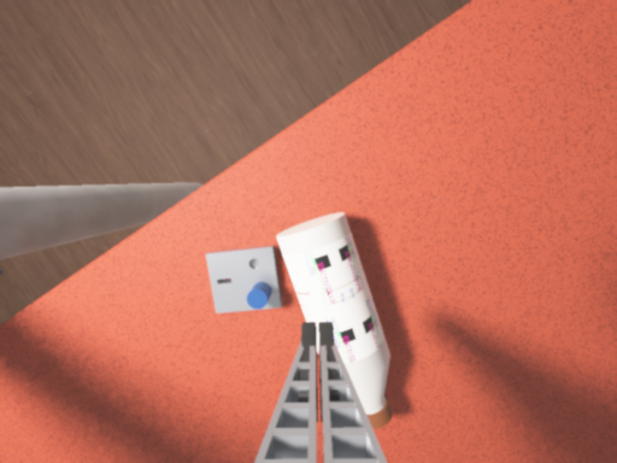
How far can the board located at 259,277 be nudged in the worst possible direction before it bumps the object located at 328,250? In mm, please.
15
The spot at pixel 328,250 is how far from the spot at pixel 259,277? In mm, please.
85
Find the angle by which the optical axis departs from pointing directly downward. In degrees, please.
10
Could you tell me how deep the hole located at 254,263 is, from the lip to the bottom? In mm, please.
6
